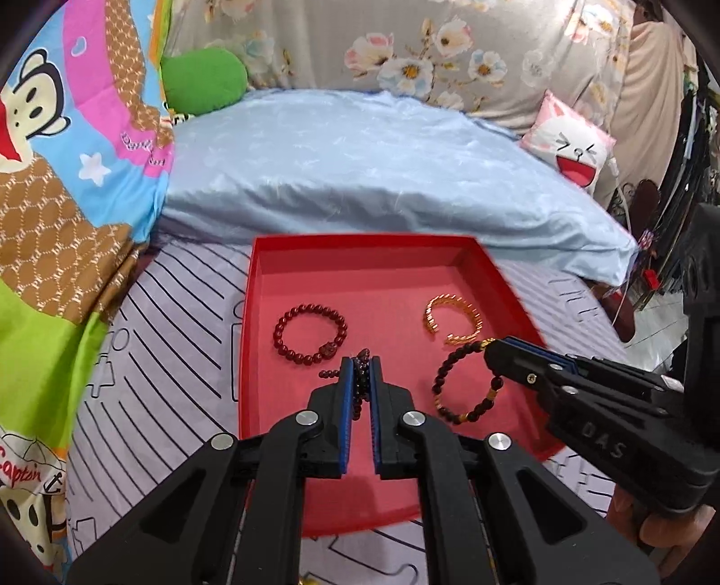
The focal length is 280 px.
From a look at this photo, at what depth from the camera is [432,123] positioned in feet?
2.517

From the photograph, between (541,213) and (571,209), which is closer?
(541,213)

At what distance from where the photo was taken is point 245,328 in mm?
184

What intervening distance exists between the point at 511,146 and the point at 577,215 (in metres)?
0.488

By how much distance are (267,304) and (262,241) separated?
6.1cm

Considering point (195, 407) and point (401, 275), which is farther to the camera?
point (401, 275)

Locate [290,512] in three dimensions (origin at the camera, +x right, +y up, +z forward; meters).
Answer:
(-0.014, -0.043, 0.040)

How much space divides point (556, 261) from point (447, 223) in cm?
30.1

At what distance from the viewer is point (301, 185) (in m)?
0.354

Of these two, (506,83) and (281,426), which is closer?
(281,426)

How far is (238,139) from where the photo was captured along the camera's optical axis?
0.456 m

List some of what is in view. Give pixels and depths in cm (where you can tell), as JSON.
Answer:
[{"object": "green cushion", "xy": [203, 79], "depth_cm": 57.2}, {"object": "cartoon quilt", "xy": [59, 189]}, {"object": "red tray", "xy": [360, 257], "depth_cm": 28.8}, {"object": "gold cuff bangle", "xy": [452, 320]}, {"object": "dark red bead strand", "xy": [361, 383]}, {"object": "white cat-face cushion", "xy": [572, 144], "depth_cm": 72.8}]

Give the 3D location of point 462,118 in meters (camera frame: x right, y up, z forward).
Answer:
(0.416, 0.707, 0.906)

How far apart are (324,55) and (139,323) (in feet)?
3.433

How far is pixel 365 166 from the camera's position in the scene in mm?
417

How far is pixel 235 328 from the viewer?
0.766 ft

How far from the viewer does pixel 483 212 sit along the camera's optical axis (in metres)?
0.411

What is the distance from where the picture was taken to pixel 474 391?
0.712ft
